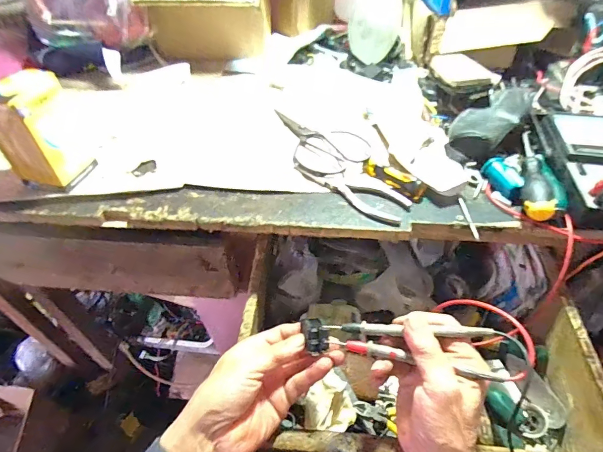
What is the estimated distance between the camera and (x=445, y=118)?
543mm

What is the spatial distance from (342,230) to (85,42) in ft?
1.926

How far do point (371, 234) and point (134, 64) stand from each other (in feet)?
1.760

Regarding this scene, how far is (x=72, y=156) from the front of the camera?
455 millimetres

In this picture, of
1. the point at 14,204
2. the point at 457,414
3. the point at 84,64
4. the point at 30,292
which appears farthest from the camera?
the point at 30,292

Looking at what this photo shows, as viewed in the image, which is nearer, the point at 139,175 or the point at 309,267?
the point at 139,175

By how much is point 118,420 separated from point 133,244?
0.750m

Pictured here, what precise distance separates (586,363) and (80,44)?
893mm

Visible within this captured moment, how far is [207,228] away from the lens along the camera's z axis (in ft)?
1.380

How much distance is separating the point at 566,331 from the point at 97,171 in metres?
0.621

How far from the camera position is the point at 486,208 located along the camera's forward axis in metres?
0.429

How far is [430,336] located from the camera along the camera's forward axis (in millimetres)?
310

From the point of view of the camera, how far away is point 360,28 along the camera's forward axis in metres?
0.640

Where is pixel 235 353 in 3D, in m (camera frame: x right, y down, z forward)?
(-0.064, 0.124, 0.347)

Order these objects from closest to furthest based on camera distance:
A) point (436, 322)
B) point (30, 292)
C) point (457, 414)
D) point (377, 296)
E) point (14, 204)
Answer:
point (457, 414)
point (436, 322)
point (14, 204)
point (377, 296)
point (30, 292)

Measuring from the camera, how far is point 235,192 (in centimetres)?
44.9

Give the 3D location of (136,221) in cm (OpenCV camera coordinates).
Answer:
(-19.5, -0.5, 42.0)

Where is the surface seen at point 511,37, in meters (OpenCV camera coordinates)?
(0.338, -0.303, 0.584)

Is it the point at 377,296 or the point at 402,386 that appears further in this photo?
the point at 377,296

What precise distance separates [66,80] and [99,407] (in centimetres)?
82.0

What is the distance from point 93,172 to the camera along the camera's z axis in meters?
0.476

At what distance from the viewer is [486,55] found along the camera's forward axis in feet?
1.991

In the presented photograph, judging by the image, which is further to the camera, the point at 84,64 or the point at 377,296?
the point at 84,64
